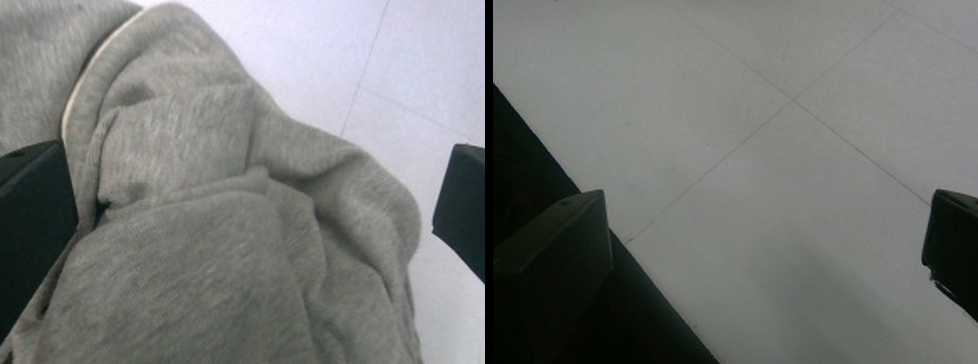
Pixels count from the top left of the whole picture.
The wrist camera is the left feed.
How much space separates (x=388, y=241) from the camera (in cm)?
11.9

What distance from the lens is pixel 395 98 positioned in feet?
0.656

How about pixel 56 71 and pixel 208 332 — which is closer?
pixel 208 332

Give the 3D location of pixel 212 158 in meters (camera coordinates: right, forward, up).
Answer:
(-0.009, 0.103, 0.007)

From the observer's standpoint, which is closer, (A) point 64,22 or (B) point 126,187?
(B) point 126,187

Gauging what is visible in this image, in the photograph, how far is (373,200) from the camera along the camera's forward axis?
0.420ft

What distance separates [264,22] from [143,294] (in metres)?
0.169

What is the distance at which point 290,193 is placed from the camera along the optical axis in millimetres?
140

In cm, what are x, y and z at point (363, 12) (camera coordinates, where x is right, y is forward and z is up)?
(7.0, 21.5, 9.9)

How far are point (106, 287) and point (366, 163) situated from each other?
96 millimetres

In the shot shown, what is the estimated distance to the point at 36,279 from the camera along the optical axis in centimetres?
7.2

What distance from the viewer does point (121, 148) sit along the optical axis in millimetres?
101

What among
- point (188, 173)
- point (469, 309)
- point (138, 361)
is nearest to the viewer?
point (138, 361)

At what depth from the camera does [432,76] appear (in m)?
0.209

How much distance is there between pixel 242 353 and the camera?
8.4 centimetres

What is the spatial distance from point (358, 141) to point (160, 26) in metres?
0.113

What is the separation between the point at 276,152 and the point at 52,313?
3.59 inches

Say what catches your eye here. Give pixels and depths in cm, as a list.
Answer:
- grey fabric (227, 239): 9.2 cm
